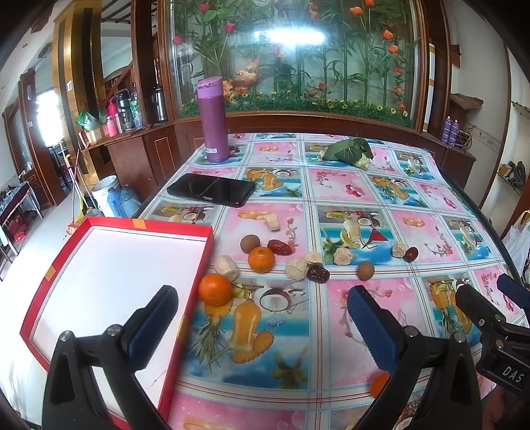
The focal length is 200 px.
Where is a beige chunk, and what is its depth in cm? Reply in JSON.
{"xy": [223, 265], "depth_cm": 22.5}
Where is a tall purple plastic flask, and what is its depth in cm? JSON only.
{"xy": [210, 97], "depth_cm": 39.2}
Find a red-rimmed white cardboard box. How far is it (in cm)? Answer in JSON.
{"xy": [113, 265], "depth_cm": 23.4}
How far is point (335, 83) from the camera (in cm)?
103.6
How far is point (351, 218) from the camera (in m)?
0.31
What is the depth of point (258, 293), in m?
0.22
